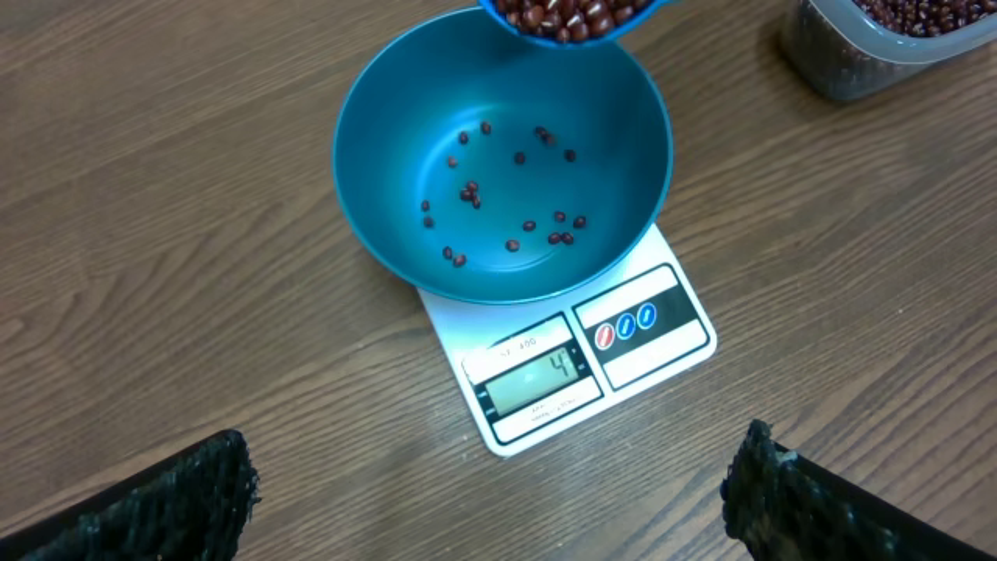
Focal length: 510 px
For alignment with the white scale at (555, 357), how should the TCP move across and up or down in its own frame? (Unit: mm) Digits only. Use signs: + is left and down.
[-33, +100]
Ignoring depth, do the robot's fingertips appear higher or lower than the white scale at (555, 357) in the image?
lower
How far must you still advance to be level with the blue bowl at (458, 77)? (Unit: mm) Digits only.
256
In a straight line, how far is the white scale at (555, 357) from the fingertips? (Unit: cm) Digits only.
21
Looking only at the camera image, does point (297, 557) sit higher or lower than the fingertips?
lower
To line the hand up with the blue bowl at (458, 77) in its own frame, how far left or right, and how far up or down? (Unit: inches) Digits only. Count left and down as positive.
[+1, -2]
